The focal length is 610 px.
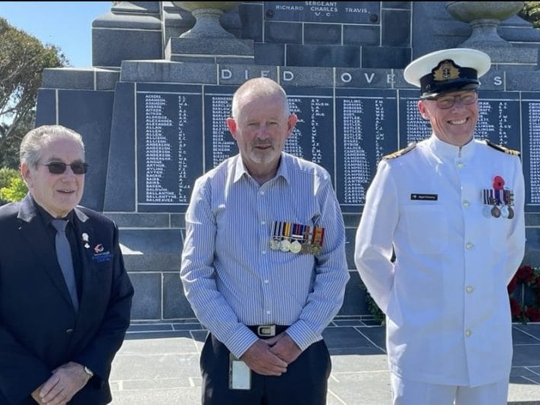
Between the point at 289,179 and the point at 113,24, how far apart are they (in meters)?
5.91

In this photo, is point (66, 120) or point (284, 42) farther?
point (284, 42)

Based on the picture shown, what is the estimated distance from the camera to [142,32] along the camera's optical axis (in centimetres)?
775

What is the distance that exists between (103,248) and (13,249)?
35 centimetres

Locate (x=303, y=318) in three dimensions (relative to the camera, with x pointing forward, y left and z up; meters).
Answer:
(2.34, -0.13, -0.44)

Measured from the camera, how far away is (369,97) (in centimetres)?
687

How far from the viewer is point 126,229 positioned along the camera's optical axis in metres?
6.20

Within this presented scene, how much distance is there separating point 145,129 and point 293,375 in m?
4.50

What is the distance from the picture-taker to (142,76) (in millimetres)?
6508

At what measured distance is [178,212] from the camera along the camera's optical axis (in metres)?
6.32

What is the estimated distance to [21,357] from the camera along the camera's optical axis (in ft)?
7.20

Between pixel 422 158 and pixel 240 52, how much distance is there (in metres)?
4.81

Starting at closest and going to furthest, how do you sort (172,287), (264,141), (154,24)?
(264,141) → (172,287) → (154,24)

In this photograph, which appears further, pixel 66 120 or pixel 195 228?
pixel 66 120

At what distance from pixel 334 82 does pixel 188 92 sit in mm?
1626

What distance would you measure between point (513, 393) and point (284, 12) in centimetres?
587

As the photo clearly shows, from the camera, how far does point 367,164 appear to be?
676cm

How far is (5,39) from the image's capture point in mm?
25211

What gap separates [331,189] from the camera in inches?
101

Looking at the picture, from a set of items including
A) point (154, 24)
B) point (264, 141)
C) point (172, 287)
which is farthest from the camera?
point (154, 24)

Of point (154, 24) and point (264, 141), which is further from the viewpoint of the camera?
point (154, 24)

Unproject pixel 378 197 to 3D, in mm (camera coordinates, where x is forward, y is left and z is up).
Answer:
(2520, -446, 20)

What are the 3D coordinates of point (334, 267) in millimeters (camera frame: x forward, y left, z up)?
(2451, -259, -259)
